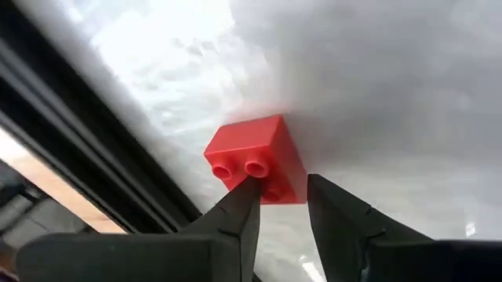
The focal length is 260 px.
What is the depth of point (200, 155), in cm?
13.8
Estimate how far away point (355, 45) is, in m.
0.079
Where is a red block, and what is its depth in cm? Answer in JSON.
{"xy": [255, 157], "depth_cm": 9.6}
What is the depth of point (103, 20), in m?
0.101
